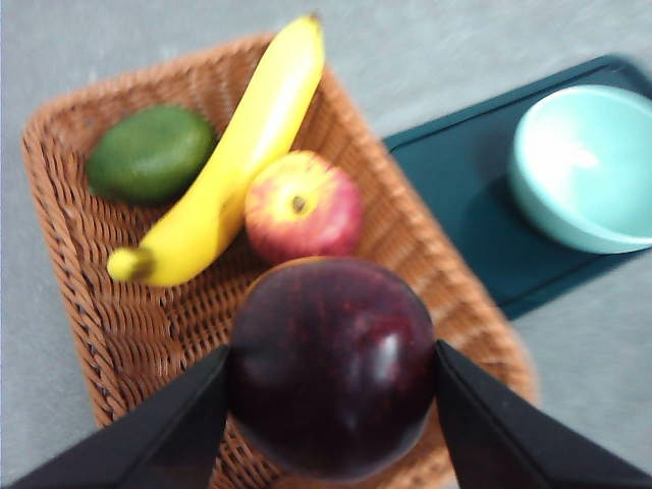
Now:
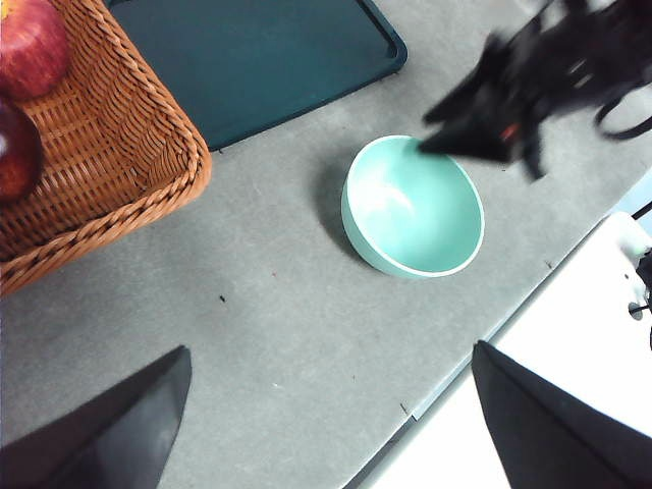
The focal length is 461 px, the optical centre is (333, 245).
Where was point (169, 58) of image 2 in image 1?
[450, 212]
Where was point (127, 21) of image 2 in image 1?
[407, 172]
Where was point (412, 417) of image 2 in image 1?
out of view
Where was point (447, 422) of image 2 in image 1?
out of view
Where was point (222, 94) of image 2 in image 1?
[509, 252]
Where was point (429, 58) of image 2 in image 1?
out of view
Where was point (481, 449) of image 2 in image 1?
out of view
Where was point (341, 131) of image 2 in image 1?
out of view
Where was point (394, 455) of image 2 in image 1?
out of view
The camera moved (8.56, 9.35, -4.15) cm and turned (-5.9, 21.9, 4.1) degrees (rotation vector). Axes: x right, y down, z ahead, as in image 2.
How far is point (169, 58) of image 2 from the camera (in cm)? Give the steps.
Match in image 1: (450, 212)
Lens distortion: small
With the camera's turn undone = (450, 212) rotated by (5.9, -21.9, -4.1) degrees = (267, 163)
Disparity in y = 163 − 58 = 105 px
Pixels from centre = 163 − 245 = -82 px
Depth = (focal length × move down − pixels from centre × move ahead) / disparity = (461 × 9.35 − (-82) × (-4.15)) / 105 = (4310.35 − 340.3) / 105 = 3970.05 / 105 = 37.8 cm
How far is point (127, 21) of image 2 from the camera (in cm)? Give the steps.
Match in image 1: (407, 172)
Lens distortion: small
With the camera's turn undone = (407, 172) rotated by (5.9, -21.9, -4.1) degrees = (221, 122)
Disparity in y = 122 − 21 = 101 px
Pixels from centre = 122 − 245 = -123 px
Depth = (focal length × move down − pixels from centre × move ahead) / disparity = (461 × 9.35 − (-123) × (-4.15)) / 101 = (4310.35 − 510.45) / 101 = 3799.9 / 101 = 37.6 cm
